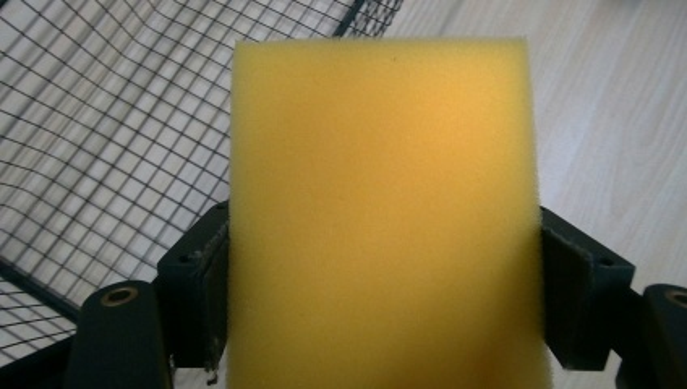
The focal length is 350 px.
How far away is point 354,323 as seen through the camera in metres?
0.07

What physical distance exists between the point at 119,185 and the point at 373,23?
197 millimetres

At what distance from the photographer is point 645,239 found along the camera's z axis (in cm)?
21.2

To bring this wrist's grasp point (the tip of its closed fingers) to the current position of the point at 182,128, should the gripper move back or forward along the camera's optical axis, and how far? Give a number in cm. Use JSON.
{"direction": "forward", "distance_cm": 11.3}

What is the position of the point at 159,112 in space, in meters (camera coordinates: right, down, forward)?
(-0.120, -0.054, 0.228)

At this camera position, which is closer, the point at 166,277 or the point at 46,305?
the point at 166,277

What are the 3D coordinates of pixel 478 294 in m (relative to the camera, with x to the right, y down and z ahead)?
(0.029, 0.021, 0.074)

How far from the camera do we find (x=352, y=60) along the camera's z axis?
77mm

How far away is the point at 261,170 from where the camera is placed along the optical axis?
7.7 centimetres

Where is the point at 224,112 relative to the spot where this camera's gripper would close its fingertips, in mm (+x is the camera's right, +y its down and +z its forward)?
(-87, -61, 114)

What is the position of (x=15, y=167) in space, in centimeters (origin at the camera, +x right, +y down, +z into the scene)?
(-20.9, -1.7, 22.2)

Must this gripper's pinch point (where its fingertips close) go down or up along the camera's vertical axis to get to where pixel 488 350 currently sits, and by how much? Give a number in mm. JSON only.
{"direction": "down", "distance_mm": 25}

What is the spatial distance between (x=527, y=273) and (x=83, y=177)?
0.827 feet

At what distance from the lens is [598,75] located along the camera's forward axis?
0.23 metres

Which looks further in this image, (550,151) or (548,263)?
(550,151)

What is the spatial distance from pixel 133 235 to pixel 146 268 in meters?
0.02

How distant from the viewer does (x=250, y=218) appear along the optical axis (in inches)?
3.00

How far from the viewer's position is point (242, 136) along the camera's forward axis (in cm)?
7.7

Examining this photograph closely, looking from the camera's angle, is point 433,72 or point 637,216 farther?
point 637,216

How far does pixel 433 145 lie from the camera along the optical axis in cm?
7.6

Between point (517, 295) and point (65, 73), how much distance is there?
0.29 m

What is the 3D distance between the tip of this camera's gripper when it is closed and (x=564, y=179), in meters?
0.17

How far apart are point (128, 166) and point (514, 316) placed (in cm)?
23.1

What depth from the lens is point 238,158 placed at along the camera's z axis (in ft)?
0.25

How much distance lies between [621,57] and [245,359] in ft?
0.95
